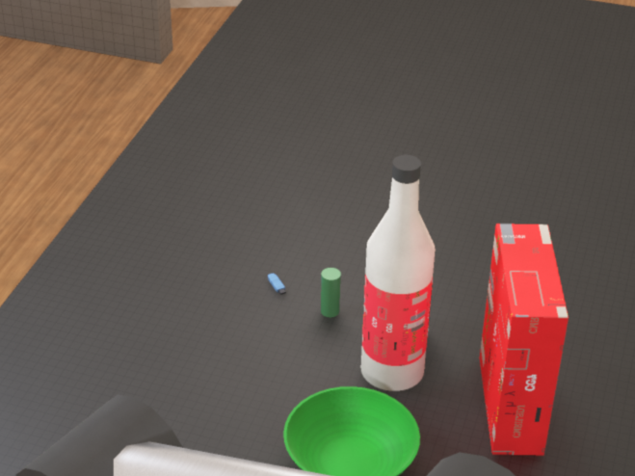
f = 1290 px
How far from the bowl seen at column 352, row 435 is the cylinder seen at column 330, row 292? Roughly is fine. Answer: 0.2 metres.
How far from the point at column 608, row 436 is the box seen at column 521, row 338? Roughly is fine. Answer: 0.2 metres.
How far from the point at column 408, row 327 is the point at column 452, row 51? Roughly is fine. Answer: 0.8 metres.
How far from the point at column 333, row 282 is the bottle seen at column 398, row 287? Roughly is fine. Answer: 0.2 metres.
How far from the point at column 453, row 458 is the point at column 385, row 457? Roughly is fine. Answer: 0.6 metres.
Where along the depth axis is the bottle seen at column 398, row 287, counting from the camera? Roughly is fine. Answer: 1.4 metres.
